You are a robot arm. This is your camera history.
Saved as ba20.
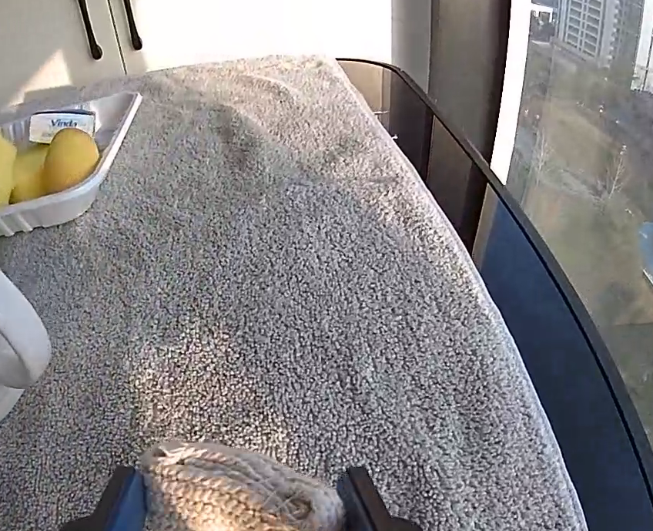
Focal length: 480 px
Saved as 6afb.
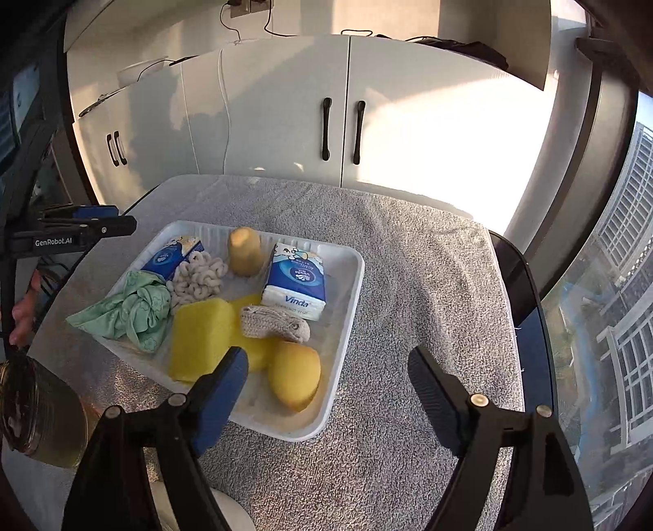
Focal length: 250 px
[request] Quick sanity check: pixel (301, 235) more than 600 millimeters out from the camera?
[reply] no
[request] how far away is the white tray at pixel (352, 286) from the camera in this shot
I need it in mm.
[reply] The camera is 239 millimeters from the white tray at pixel (352, 286).
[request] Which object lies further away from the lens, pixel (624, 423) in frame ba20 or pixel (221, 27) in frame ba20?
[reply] That would be pixel (221, 27) in frame ba20.
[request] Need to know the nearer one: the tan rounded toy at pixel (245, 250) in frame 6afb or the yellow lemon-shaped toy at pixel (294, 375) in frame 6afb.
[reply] That's the yellow lemon-shaped toy.
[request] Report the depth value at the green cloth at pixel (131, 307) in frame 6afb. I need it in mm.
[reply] 184 millimeters.
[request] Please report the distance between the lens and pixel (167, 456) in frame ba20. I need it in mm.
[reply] I'd estimate 103 millimeters.
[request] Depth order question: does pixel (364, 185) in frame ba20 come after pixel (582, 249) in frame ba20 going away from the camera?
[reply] no
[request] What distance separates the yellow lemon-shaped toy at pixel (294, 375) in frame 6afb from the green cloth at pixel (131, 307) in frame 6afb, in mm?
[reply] They're about 171 millimeters apart.
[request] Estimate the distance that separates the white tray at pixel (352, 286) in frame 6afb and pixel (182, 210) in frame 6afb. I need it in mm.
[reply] Approximately 337 millimeters.
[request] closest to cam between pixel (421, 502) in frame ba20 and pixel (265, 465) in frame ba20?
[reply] Going with pixel (265, 465) in frame ba20.
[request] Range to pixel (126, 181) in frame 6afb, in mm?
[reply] Its depth is about 630 millimeters.
